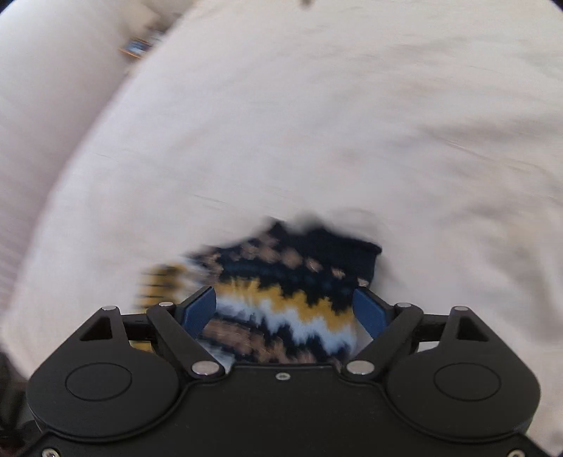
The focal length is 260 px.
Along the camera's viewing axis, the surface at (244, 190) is 0.24 meters out.
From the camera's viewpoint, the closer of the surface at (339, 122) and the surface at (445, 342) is the surface at (445, 342).
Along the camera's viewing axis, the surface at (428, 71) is 0.19 meters out.
